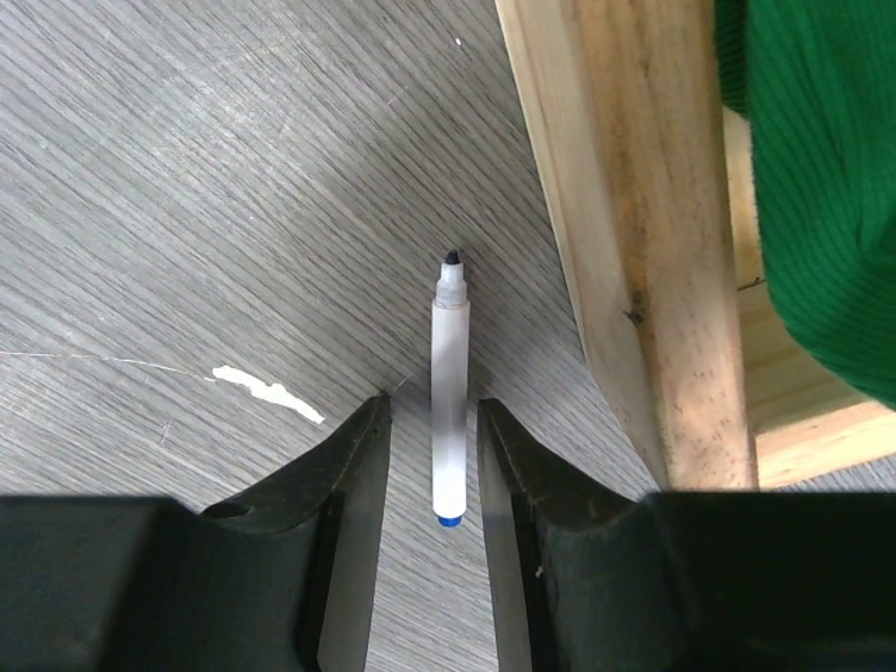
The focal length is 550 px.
* **forward gap from the fingertips along the gripper's pointing direction to the white pen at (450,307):** 0.8 cm
* **the white pen offset left or right of the gripper:** right: 0.4 cm
